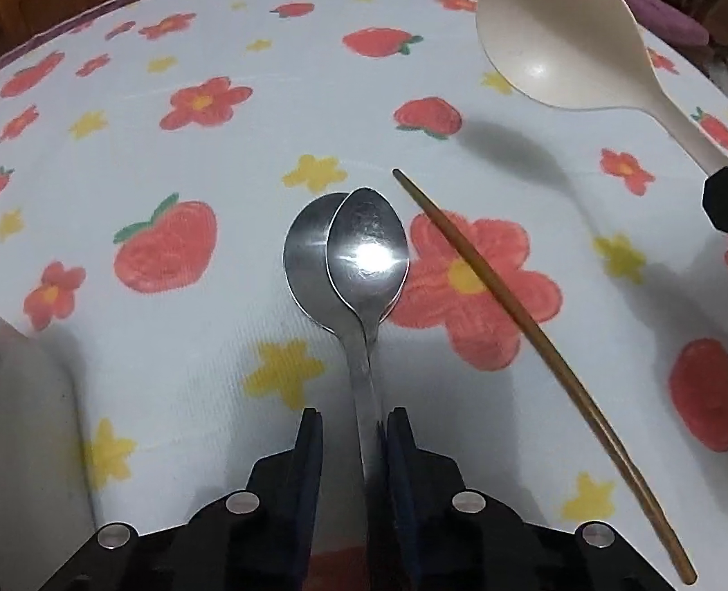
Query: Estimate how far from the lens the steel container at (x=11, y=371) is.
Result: 0.093 meters
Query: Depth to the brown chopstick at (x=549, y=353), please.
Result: 0.141 meters
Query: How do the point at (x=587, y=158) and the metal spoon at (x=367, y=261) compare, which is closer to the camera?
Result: The metal spoon at (x=367, y=261)
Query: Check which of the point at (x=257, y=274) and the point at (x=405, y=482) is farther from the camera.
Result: The point at (x=257, y=274)
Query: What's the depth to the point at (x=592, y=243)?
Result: 0.167 meters
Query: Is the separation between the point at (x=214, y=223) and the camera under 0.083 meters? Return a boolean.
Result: False
